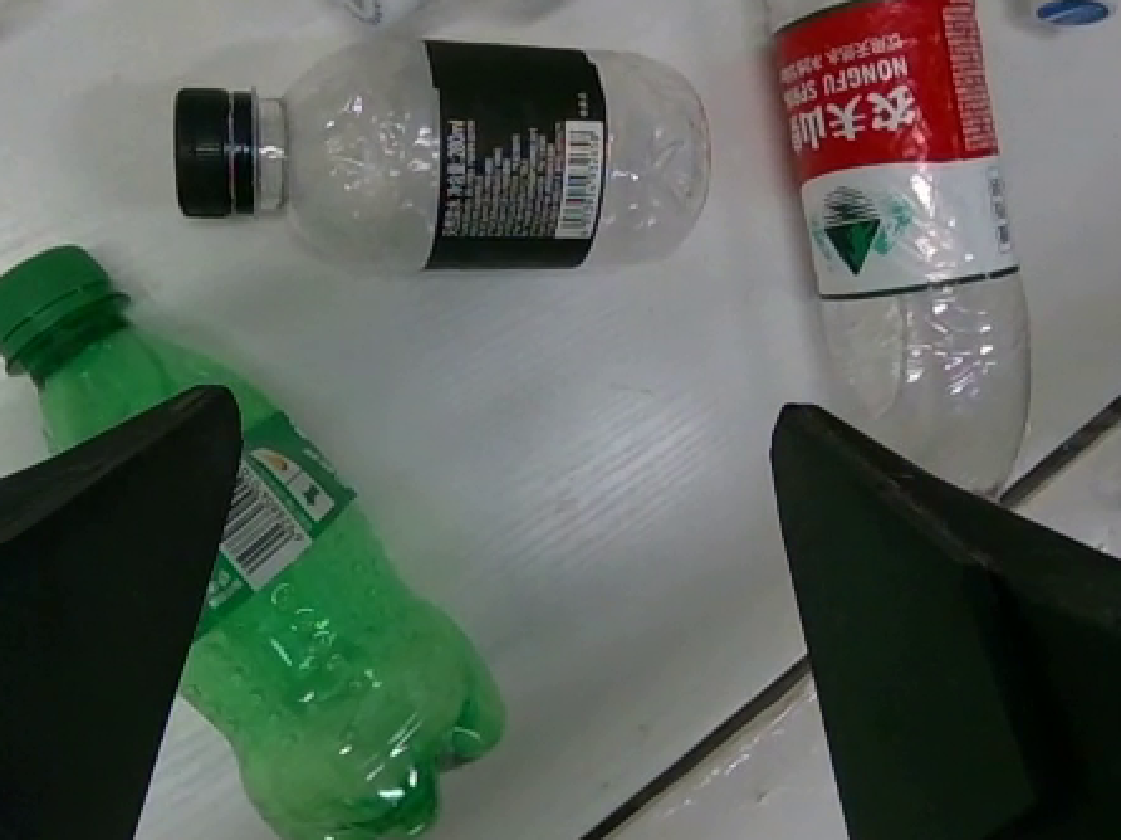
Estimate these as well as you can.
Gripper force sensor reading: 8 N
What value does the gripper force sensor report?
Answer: The gripper force sensor reports 8 N.
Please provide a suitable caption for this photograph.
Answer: A robotic gripper is positioned above several plastic bottles lying on a pale surface.
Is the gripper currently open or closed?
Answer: The gripper is open, with its two jaws held well apart.
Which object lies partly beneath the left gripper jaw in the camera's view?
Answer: A green plastic bottle lies partly behind the left jaw as seen by the camera.
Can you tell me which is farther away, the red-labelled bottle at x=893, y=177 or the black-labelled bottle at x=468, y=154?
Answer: red-labelled bottle
